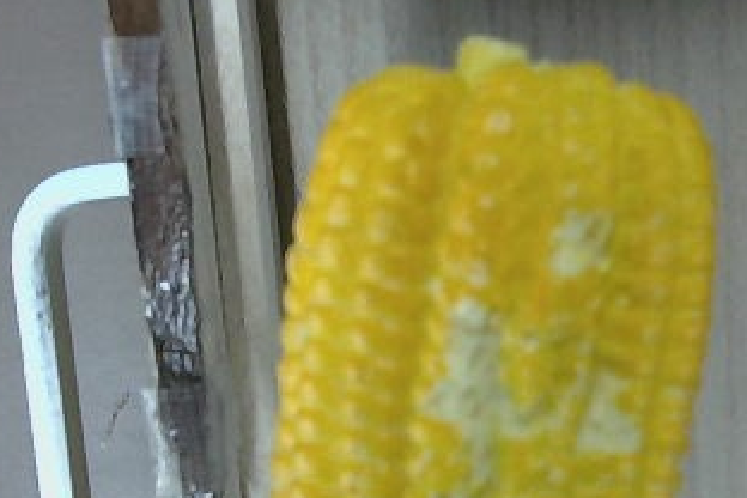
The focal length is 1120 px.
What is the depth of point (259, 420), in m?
0.227
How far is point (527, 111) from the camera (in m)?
0.119
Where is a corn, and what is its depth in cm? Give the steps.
Position in the image: (503, 250)
Opposite edges: (276, 443), (677, 474)
Span in the image = sqrt((677 - 276)**2 + (474 - 443)**2) = 402 px
Actual span ~ 4.5 cm
Depth = focal length * actual span / span in the image = 1120 * 4.5 / 402 = 12.5 cm
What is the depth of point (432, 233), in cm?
12.0
